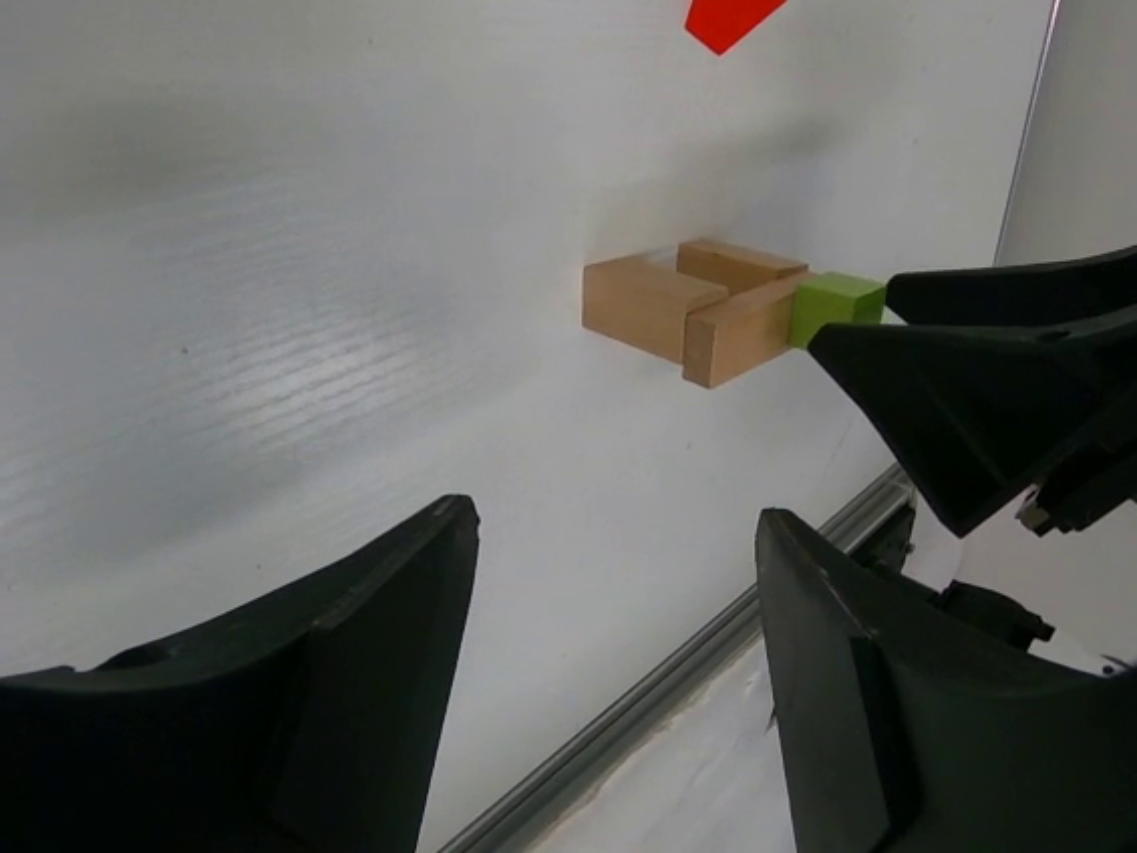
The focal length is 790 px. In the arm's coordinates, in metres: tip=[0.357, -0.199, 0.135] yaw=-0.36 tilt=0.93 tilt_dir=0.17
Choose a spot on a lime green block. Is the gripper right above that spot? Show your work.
Lime green block: at (834, 296)
Where the gripper would land: (293, 357)
Offset right in the picture ≈ 0.162 m
Offset up in the picture ≈ -0.003 m
Picture right, in the arm's axes = (cos(yaw), sin(yaw)) = (cos(-0.36), sin(-0.36)) = (0.936, -0.352)
Picture up, in the arm's axes = (-sin(yaw), cos(yaw)) = (0.352, 0.936)
Move = offset right · picture right + offset up · picture up = 0.162 · (0.936, -0.352) + (-0.003) · (0.352, 0.936) = (0.151, -0.060) m
Target = tip + move = (0.357, -0.199) + (0.151, -0.060) = (0.508, -0.259) m
Distance to move = √(0.151² + (-0.060)²) = 0.162 m
Lined up (within 0.02 m)? 0.162 ≥ 0.02, so no
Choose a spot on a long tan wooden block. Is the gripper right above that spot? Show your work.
Long tan wooden block: at (636, 302)
Where the gripper would land: (293, 357)
Offset right in the picture ≈ 0.114 m
Offset up in the picture ≈ -0.005 m (measured parallel to the ground, though from here the point appears above the landing spot)
Picture right, in the arm's axes = (cos(yaw), sin(yaw)) = (cos(-0.36), sin(-0.36)) = (0.936, -0.352)
Picture up, in the arm's axes = (-sin(yaw), cos(yaw)) = (0.352, 0.936)
Move = offset right · picture right + offset up · picture up = 0.114 · (0.936, -0.352) + (-0.005) · (0.352, 0.936) = (0.105, -0.045) m
Target = tip + move = (0.357, -0.199) + (0.105, -0.045) = (0.462, -0.244) m
Distance to move = √(0.105² + (-0.045)²) = 0.114 m
Lined up (within 0.02 m)? 0.114 ≥ 0.02, so no
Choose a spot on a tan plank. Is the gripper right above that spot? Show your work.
Tan plank: at (739, 332)
Where the gripper would land: (293, 357)
Offset right in the picture ≈ 0.126 m
Offset up in the picture ≈ -0.011 m (measured parallel to the ground, though from here the point appears above the landing spot)
Picture right, in the arm's axes = (cos(yaw), sin(yaw)) = (cos(-0.36), sin(-0.36)) = (0.936, -0.352)
Picture up, in the arm's axes = (-sin(yaw), cos(yaw)) = (0.352, 0.936)
Move = offset right · picture right + offset up · picture up = 0.126 · (0.936, -0.352) + (-0.011) · (0.352, 0.936) = (0.114, -0.055) m
Target = tip + move = (0.357, -0.199) + (0.114, -0.055) = (0.471, -0.254) m
Distance to move = √(0.114² + (-0.055)²) = 0.127 m
Lined up (within 0.02 m)? 0.127 ≥ 0.02, so no
